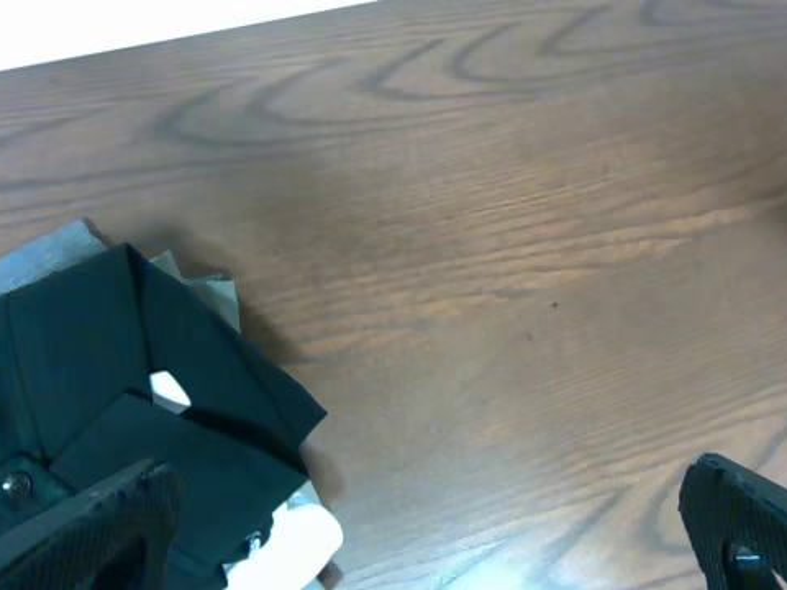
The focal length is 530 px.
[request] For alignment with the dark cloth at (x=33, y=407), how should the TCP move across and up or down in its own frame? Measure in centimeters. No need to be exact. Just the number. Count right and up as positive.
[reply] (-21, -10)
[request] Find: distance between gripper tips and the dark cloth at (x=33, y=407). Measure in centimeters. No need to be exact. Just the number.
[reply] 27
